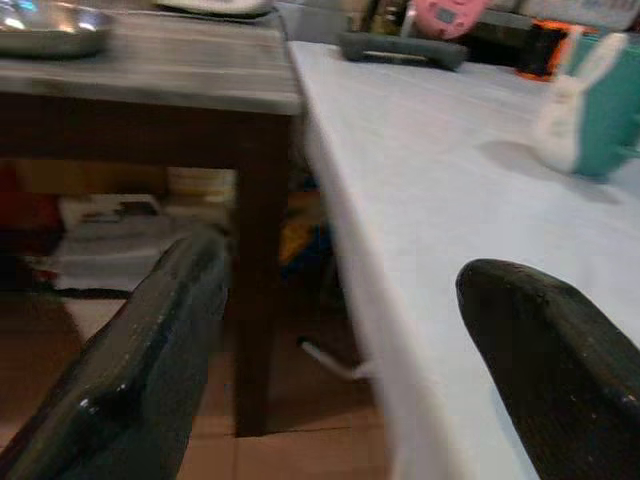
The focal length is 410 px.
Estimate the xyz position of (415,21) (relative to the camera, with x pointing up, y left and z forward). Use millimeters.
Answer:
(357, -151, 670)

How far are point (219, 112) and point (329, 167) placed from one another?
0.158 meters

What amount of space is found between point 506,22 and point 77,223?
961 millimetres

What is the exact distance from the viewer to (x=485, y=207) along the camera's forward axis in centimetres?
26.6

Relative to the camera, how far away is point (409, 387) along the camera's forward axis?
0.511ft

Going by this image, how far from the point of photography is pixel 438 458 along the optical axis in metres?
0.133

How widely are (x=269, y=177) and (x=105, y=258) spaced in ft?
1.764

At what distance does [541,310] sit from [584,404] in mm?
17

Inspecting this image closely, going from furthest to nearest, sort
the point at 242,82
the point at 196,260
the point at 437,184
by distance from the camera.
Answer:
the point at 242,82, the point at 437,184, the point at 196,260

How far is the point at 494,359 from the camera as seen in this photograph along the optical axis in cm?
8.7

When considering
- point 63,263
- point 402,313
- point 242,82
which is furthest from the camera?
point 63,263

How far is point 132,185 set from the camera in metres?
0.943

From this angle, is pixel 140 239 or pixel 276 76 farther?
pixel 140 239

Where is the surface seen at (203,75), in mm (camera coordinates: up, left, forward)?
(172, 128, 430)

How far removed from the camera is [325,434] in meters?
0.857

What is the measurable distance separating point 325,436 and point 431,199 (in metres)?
0.744

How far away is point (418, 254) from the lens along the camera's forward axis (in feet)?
0.689

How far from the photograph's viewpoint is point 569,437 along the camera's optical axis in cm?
6.5

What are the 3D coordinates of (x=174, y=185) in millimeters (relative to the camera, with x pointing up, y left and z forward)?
(127, 364, 989)

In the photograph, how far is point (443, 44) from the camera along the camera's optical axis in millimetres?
615

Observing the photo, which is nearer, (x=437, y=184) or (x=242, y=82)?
(x=437, y=184)

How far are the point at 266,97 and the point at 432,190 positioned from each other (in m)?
0.210

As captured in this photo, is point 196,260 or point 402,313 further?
point 402,313
